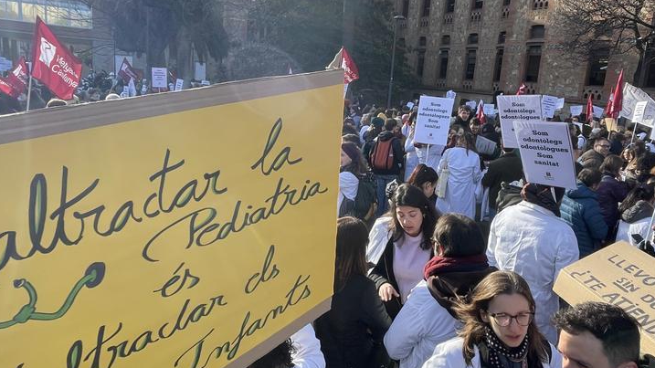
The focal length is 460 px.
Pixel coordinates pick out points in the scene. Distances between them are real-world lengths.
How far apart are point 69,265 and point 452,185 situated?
519 cm

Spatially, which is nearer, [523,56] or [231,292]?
[231,292]

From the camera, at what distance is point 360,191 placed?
16.7ft

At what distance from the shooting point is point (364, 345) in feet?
8.07

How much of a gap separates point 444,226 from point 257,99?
4.90 ft

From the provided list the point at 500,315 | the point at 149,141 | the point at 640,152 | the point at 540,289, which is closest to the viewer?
the point at 149,141

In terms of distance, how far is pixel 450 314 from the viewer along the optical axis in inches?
87.6

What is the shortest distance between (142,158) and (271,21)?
2603cm

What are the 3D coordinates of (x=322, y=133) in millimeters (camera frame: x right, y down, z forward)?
(-9, -159, 1448)

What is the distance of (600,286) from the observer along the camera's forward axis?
2087 mm

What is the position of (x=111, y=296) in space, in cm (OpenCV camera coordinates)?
(-45, 24, 105)

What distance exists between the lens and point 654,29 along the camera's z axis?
14.9m

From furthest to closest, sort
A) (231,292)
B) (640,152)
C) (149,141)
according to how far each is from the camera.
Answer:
(640,152) > (231,292) > (149,141)

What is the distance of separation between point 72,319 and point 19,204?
26cm

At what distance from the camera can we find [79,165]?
95 centimetres

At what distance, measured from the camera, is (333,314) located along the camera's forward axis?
94.8 inches

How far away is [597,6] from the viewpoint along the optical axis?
16.1 metres

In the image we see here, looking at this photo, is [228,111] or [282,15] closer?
[228,111]

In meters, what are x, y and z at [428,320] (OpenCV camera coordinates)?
(0.50, 0.66, 2.24)

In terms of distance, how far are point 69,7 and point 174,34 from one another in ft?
57.6

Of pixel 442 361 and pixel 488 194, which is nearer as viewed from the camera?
pixel 442 361

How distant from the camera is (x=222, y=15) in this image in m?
26.8

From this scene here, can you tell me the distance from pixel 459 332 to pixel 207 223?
1343 millimetres
